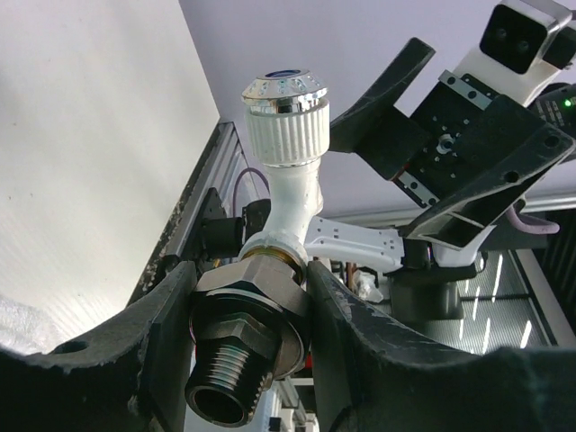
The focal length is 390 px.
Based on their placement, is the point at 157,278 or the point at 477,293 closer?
the point at 157,278

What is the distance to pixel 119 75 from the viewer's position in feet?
1.44

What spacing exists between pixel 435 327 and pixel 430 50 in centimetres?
446.5

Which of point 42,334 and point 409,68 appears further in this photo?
point 409,68

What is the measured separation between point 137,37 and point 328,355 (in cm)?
54.9

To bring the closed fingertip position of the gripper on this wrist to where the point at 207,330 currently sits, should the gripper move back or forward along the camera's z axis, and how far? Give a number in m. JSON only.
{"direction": "back", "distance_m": 0.069}

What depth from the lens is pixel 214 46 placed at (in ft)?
2.31

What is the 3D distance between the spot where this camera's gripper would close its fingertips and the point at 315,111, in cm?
6.7

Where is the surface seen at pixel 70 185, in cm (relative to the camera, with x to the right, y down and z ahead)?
(-20.3, -2.8, 34.7)

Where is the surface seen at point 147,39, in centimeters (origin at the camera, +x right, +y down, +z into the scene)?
(-19.0, -23.9, 50.8)

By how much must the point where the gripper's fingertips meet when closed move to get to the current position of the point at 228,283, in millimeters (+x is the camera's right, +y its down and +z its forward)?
(-4, 1, -34)

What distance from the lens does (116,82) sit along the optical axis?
0.43m

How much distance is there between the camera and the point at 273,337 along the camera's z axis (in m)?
0.08

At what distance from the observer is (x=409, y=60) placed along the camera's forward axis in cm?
30.7

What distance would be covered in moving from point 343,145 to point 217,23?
1.629ft

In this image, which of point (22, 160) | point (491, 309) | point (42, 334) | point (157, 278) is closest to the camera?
point (42, 334)

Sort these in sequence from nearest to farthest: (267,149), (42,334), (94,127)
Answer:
(267,149), (42,334), (94,127)

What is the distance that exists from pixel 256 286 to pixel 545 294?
4895 mm

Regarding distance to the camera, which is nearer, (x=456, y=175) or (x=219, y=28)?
(x=456, y=175)

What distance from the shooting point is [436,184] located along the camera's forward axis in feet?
1.07

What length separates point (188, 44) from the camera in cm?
63.7

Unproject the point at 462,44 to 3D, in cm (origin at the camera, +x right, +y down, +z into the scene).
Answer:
(29.0, -28.8, 67.3)

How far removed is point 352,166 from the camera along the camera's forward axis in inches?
33.47

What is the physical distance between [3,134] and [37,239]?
87 millimetres

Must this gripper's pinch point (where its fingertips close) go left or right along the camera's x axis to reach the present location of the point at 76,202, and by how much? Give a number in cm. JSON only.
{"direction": "left", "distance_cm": 18.7}

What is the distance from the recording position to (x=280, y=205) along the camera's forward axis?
0.562 feet

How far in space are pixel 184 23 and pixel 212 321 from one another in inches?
26.06
